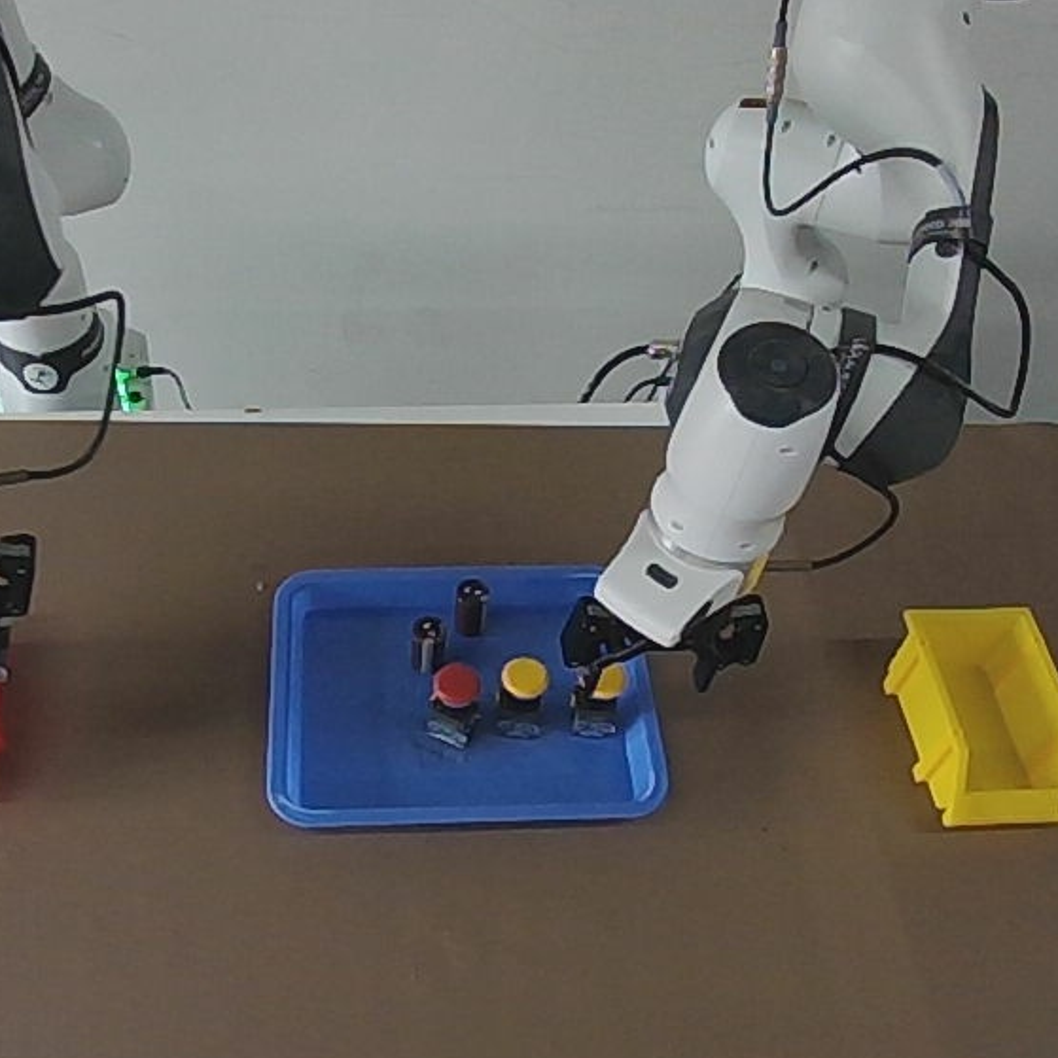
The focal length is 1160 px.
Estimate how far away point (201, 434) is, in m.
1.226
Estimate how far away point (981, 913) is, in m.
0.926
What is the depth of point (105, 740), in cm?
100.9
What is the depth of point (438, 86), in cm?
159.5
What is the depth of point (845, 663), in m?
1.066
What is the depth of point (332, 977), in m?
0.891
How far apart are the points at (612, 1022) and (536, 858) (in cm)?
14.3
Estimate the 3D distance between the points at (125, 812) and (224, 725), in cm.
11.3
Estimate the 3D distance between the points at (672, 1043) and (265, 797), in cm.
37.5
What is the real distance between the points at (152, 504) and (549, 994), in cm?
61.8
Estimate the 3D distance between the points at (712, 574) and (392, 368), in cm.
134.5
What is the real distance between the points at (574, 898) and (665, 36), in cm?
120.6
